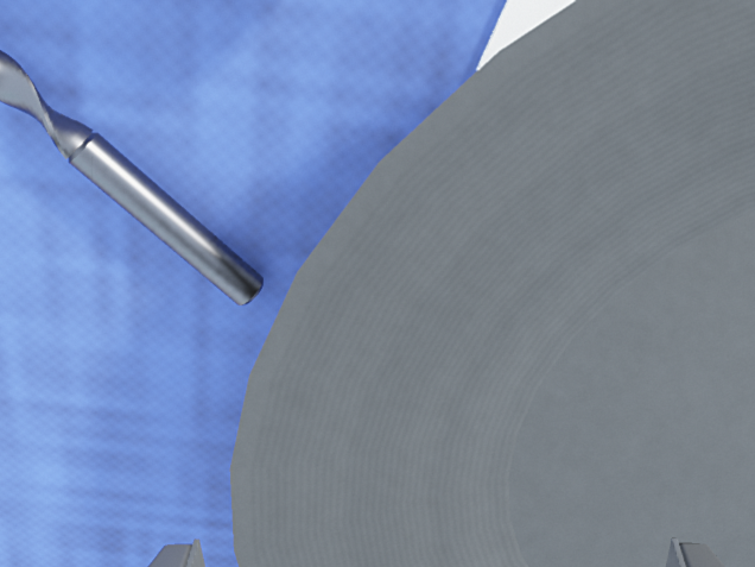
**Would the gripper have to move left or right to meet the plate seen at (x=619, y=310)?**
right

**How far forward, along the gripper's axis, is the drill bit seen at (x=99, y=161) from the tips of the jaws (metres)? Digits only.**
0.037

**Is the drill bit seen at (x=99, y=161) found on the right side of the jaws from the camera's view? Answer yes or no.**
no

